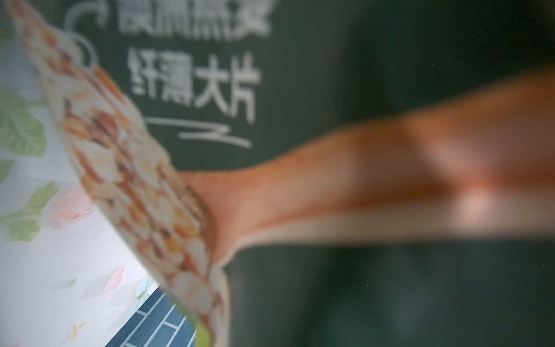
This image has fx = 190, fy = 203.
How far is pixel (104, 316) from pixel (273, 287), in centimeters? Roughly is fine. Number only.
43
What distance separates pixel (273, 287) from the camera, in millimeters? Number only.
70
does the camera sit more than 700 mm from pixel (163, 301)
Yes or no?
no
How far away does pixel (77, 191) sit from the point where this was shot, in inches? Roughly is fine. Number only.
8
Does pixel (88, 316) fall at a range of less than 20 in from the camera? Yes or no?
yes
